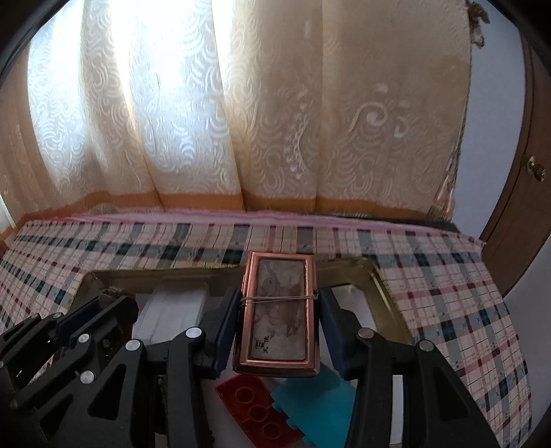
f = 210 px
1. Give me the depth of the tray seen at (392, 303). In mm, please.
That's 146 millimeters.
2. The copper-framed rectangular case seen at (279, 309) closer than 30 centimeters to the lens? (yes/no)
yes
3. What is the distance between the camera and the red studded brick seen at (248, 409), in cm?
Looks like 10.3 centimeters.
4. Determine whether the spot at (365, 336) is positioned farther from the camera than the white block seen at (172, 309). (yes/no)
no
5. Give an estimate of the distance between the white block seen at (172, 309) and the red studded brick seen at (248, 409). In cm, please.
Just about 9.3 centimeters.
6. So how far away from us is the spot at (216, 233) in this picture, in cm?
Maybe 27.2 centimeters.
